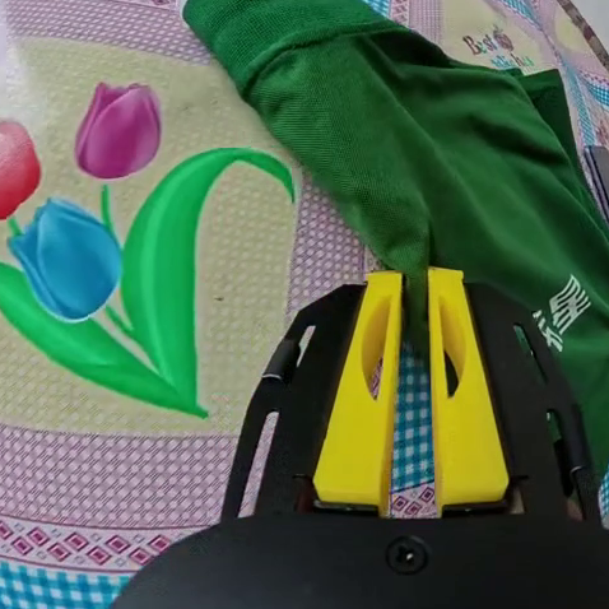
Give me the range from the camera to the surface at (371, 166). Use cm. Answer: 15.8 cm
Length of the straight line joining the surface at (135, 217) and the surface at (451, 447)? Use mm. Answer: 146 mm
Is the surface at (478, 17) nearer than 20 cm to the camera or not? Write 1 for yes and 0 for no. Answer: 0
